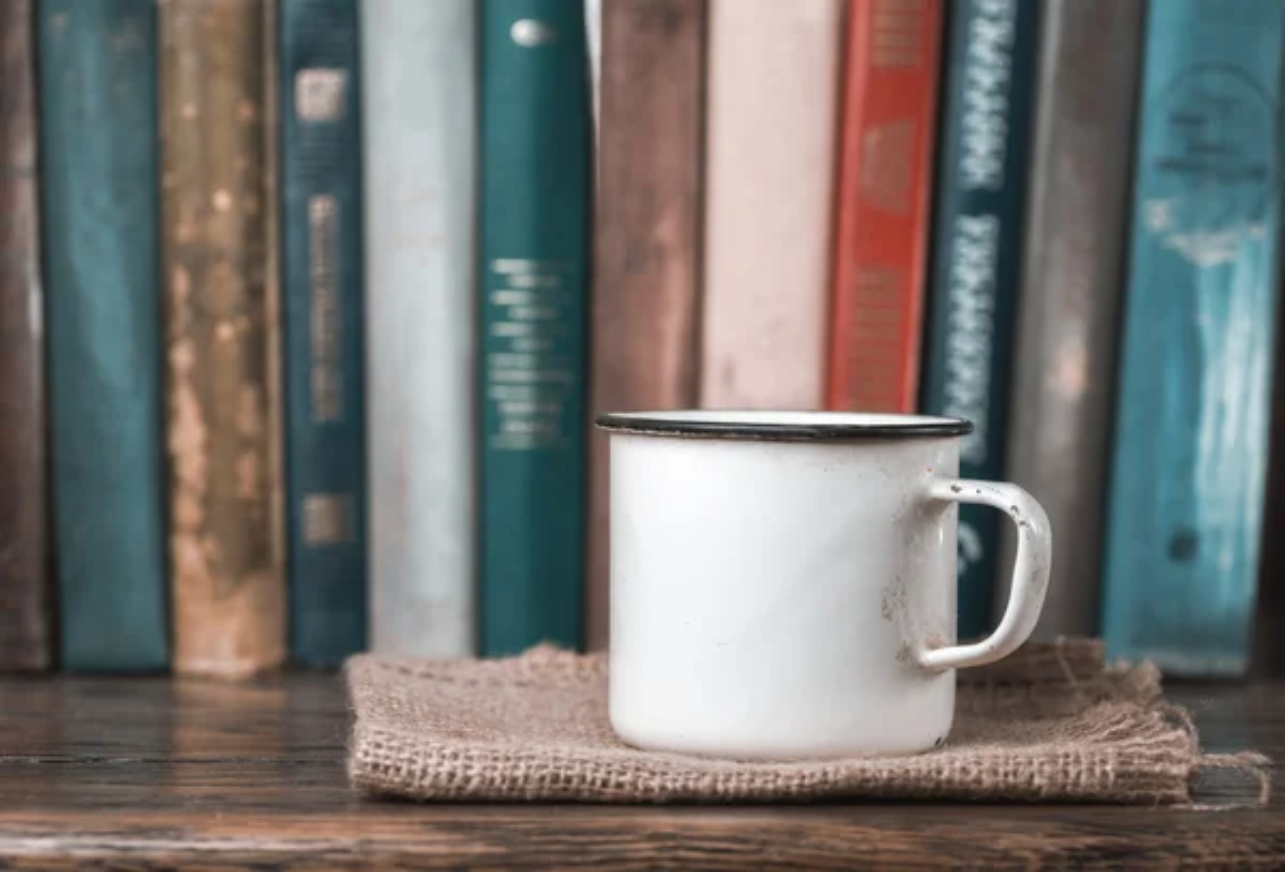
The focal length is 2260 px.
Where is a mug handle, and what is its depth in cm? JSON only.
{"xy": [1022, 570], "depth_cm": 52.3}
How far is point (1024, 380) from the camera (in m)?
0.66
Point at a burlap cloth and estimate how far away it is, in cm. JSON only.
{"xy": [583, 757], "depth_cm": 52.7}
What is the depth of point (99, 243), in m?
0.66
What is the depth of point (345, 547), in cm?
67.1
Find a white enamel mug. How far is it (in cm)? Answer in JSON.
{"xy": [795, 579], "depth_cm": 52.3}
